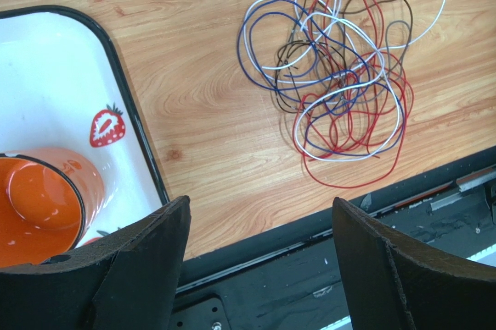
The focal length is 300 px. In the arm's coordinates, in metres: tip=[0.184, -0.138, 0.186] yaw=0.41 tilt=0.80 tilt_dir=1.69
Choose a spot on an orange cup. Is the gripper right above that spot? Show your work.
Orange cup: pixel (34, 193)
Going straight down, the gripper lands at: (214, 165)
Error right in the picture ≈ -0.165 m
Error up in the picture ≈ -0.021 m
Picture right, in the arm's axes = (cos(yaw), sin(yaw)) = (cos(0.41), sin(0.41)) = (0.917, 0.399)
Picture up, in the arm's axes = (-sin(yaw), cos(yaw)) = (-0.399, 0.917)
Move = error right × picture right + error up × picture up = -0.165 × (0.917, 0.399) + (-0.021) × (-0.399, 0.917) = (-0.143, -0.085) m
Target = tip + move = (0.184, -0.138) + (-0.143, -0.085) = (0.041, -0.223) m
Distance to move = √((-0.143)² + (-0.085)²) = 0.166 m
Lined up (within 0.02 m)? 0.166 ≥ 0.02, so no
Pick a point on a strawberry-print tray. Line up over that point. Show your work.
Strawberry-print tray: pixel (48, 99)
Going straight down, the gripper lands at: (214, 165)
Error right in the picture ≈ -0.149 m
Error up in the picture ≈ 0.064 m
Picture right, in the arm's axes = (cos(yaw), sin(yaw)) = (cos(0.41), sin(0.41)) = (0.917, 0.399)
Picture up, in the arm's axes = (-sin(yaw), cos(yaw)) = (-0.399, 0.917)
Move = error right × picture right + error up × picture up = -0.149 × (0.917, 0.399) + 0.064 × (-0.399, 0.917) = (-0.162, -0.001) m
Target = tip + move = (0.184, -0.138) + (-0.162, -0.001) = (0.022, -0.139) m
Distance to move = √((-0.162)² + (-0.001)²) = 0.162 m
Lined up to begin with (within 0.02 m)? 0.162 ≥ 0.02, so no
